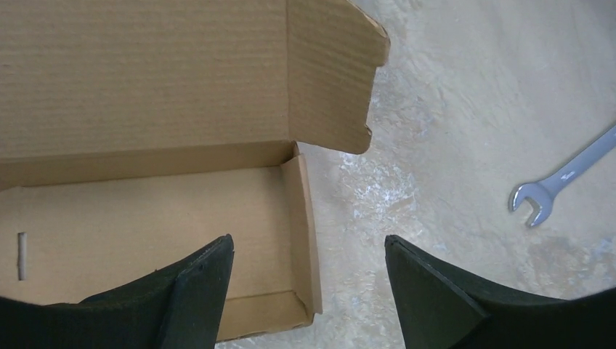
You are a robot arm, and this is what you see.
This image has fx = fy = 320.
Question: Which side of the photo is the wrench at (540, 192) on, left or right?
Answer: Right

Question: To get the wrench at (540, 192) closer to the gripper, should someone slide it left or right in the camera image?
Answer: Left

